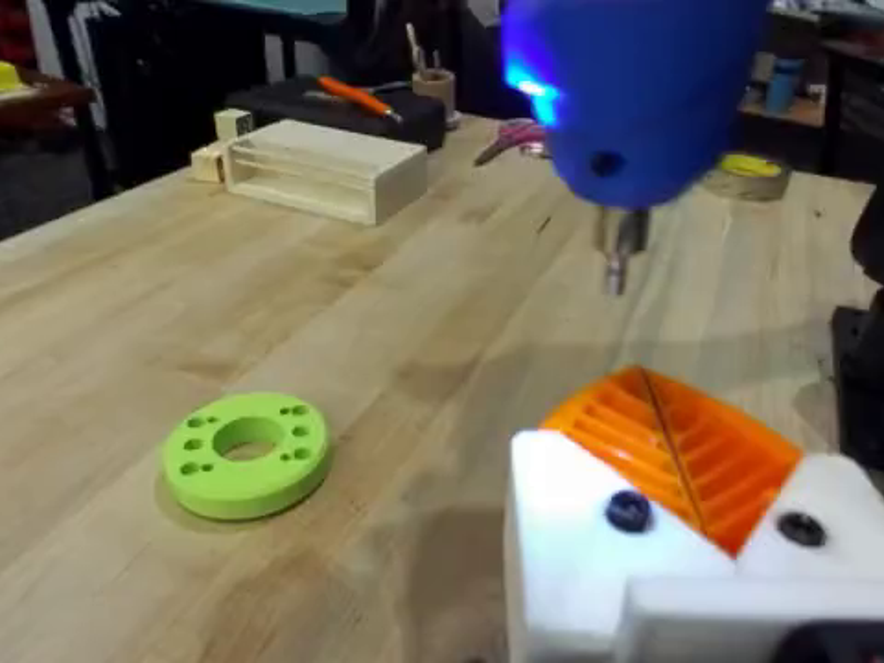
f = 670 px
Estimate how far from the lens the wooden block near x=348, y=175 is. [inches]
26.2 inches
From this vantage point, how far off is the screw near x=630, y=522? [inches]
4.6 inches
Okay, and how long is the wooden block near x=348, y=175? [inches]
8.4 inches
